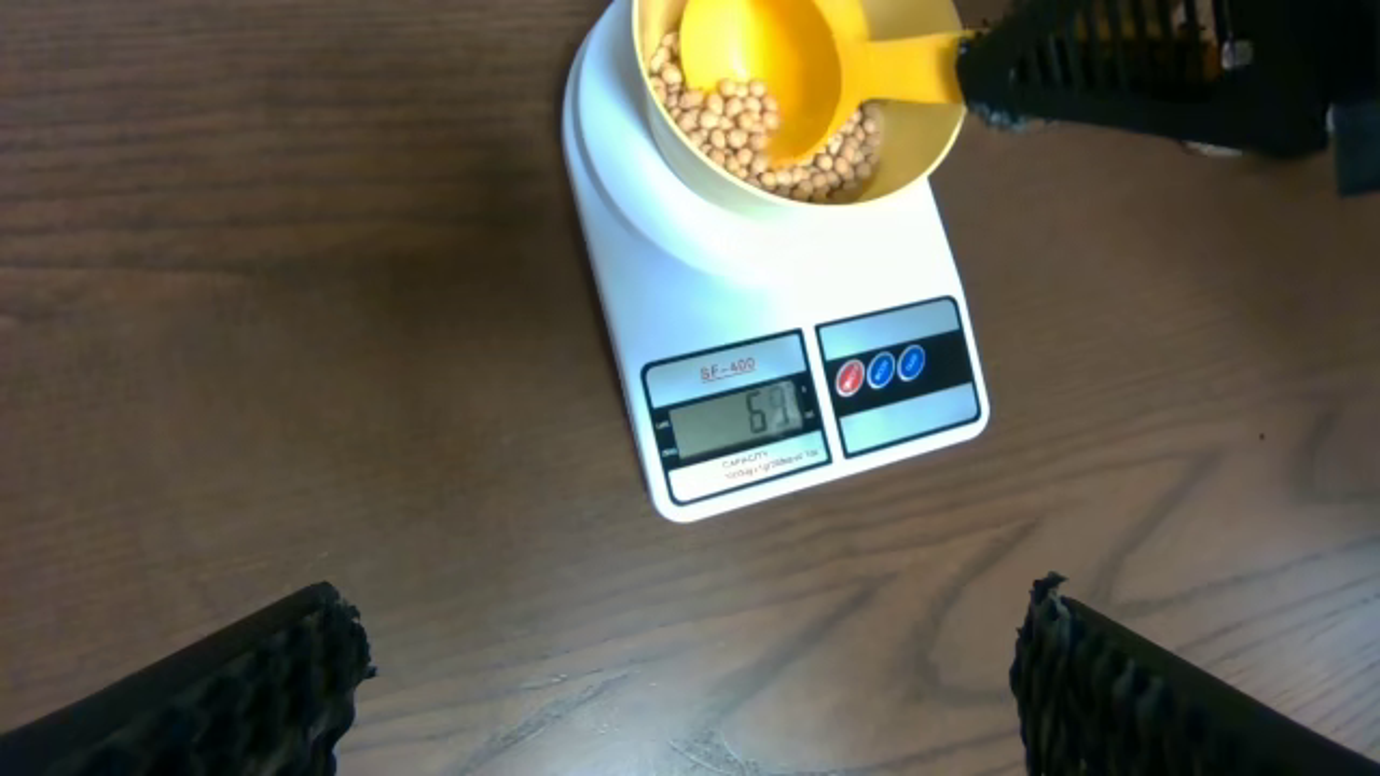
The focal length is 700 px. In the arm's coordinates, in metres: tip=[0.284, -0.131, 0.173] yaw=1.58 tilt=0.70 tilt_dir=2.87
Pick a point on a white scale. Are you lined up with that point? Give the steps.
White scale: pixel (734, 305)
Going straight down, the gripper lands at: (582, 575)
Offset right in the picture: about 0.051 m
Offset up in the picture: about 0.104 m
Picture right, in the arm's axes = (cos(yaw), sin(yaw)) = (cos(1.58), sin(1.58)) = (-0.009, 1.000)
Picture up, in the arm's axes = (-sin(yaw), cos(yaw)) = (-1.000, -0.009)
Move = offset right * picture right + offset up * picture up = 0.051 * (-0.009, 1.000) + 0.104 * (-1.000, -0.009) = (-0.104, 0.050) m
Target = tip + move = (0.284, -0.131) + (-0.104, 0.050) = (0.180, -0.081) m
Length of the move = sqrt((-0.104)^2 + 0.050^2) = 0.115 m
Lined up (within 0.02 m)? 0.115 >= 0.02, so no
